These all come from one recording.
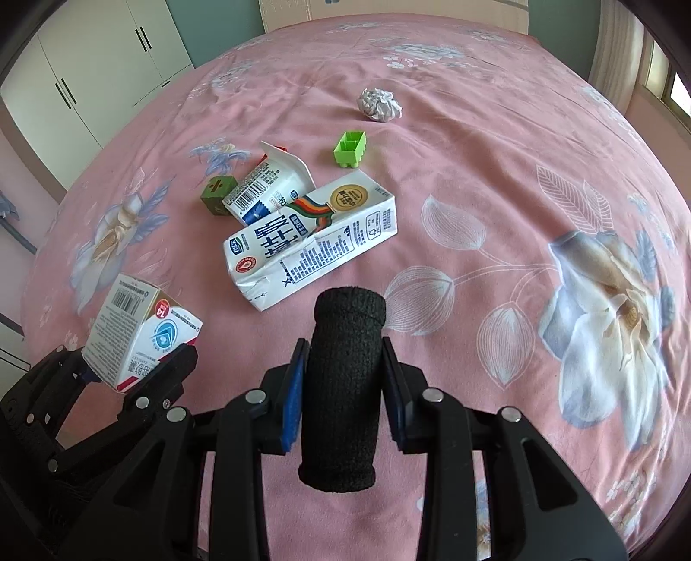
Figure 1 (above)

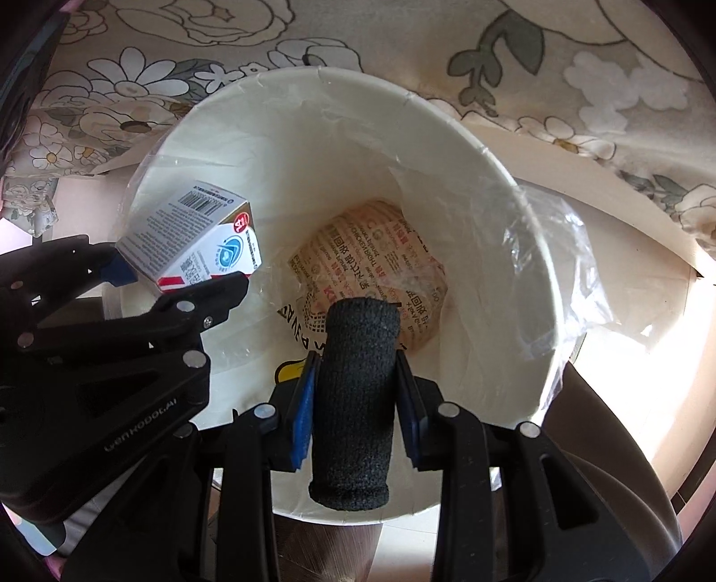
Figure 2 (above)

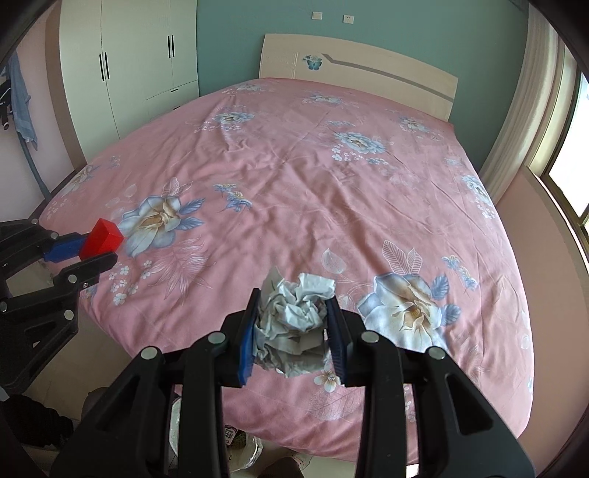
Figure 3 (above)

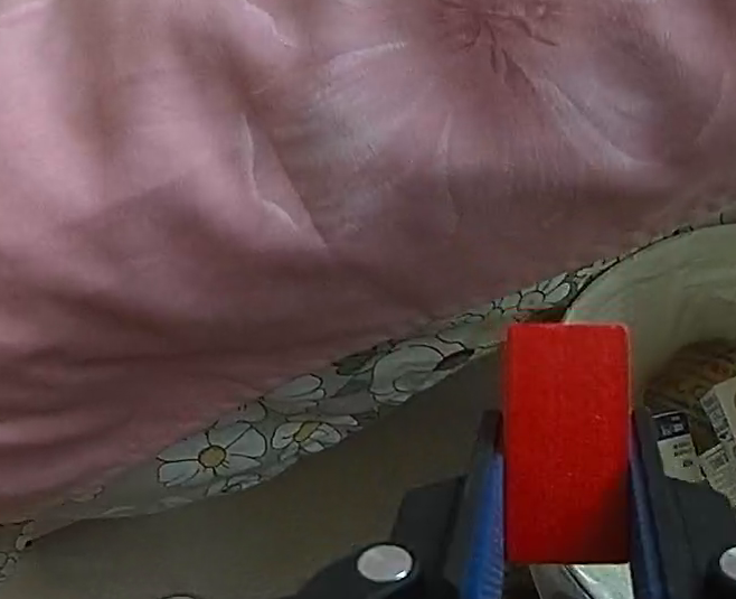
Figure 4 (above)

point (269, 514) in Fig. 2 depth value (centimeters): 4
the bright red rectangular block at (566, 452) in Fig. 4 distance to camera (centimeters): 10
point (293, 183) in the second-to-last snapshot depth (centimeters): 61
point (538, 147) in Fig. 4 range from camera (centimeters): 18
